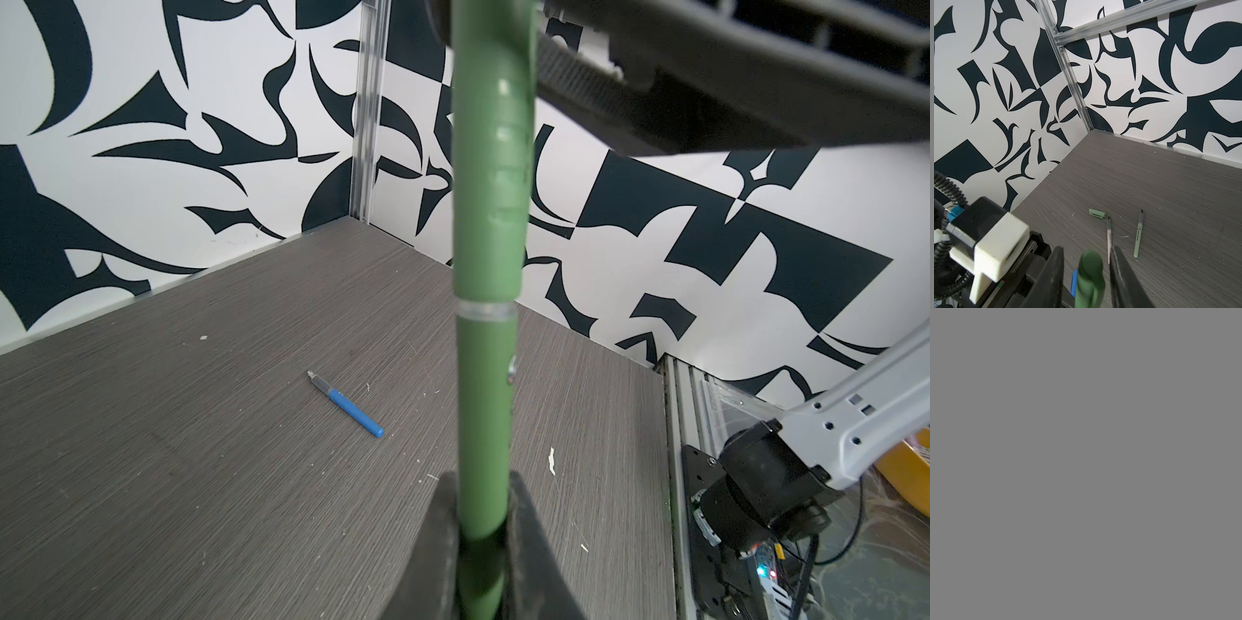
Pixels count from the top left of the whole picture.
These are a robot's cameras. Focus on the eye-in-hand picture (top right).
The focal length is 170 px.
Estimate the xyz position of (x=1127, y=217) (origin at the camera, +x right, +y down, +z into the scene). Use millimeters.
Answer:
(115, 174, 502)

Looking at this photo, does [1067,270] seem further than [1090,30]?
No

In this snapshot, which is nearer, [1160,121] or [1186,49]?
[1186,49]

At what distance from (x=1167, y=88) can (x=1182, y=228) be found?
0.378 metres

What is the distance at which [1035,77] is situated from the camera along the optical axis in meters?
0.695

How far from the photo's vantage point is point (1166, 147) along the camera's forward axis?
25.61 inches

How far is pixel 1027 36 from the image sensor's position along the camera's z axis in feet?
2.095

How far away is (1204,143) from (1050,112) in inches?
23.96

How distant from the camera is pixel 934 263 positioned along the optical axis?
0.139m

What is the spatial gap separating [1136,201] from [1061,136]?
481 mm

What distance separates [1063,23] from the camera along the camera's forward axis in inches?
25.12

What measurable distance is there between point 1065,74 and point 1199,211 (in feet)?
2.310

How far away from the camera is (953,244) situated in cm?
12.5

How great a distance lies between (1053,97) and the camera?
774 mm

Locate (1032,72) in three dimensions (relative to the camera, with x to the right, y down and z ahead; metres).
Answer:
(-0.221, -0.299, 0.683)

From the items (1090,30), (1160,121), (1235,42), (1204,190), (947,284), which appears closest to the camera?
(947,284)

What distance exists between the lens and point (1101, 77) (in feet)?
2.246
